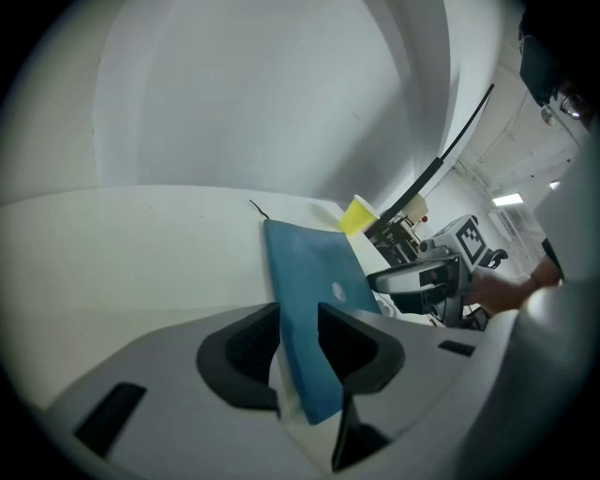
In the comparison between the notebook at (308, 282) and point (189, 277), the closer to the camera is point (189, 277).
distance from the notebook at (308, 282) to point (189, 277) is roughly 4.7 in
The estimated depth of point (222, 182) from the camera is 14.7 in.
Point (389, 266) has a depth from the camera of 13.5 in.
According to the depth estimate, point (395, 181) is 45.1 in from the camera.
